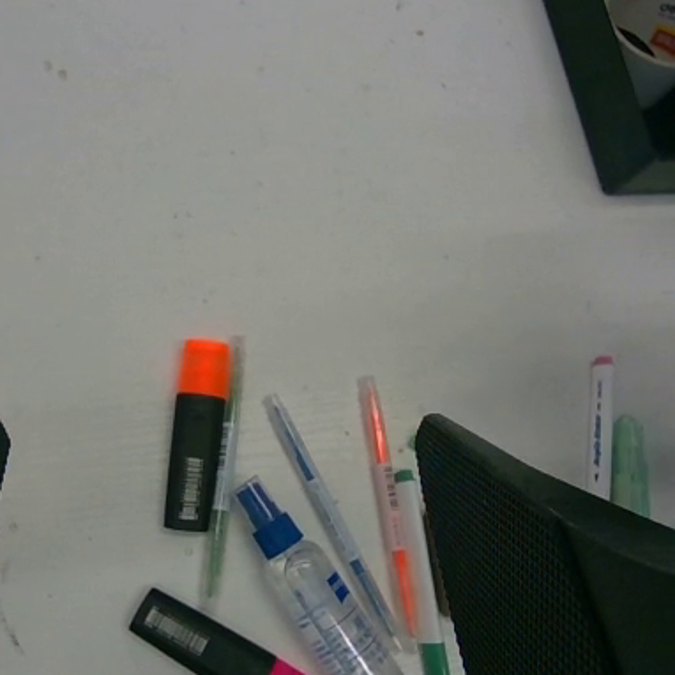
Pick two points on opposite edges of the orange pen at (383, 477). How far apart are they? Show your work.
Actual size ≈ 14.5 cm
Edge pixels: (365, 376), (414, 639)
Size in the image = √((414 − 365)² + (639 − 376)²) = 268 px
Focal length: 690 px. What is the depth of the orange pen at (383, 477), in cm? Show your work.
Depth = focal length × actual size / size in the image = 690 × 14.5 / 268 = 37.3 cm
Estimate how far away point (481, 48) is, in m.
0.502
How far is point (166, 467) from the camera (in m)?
0.373
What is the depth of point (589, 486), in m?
0.405
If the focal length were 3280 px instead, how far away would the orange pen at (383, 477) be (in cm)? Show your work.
Depth = focal length × actual size / size in the image = 3280 × 14.5 / 268 = 177.5 cm
